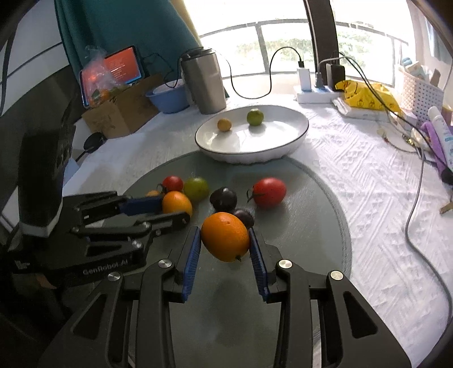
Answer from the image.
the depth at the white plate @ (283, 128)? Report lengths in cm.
Depth: 26.7 cm.

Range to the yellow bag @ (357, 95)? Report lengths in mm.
Estimated at 224 mm.

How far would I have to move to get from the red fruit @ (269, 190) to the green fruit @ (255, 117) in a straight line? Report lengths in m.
Straight line: 0.176 m.

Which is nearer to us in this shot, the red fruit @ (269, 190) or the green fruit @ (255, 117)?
That would be the red fruit.

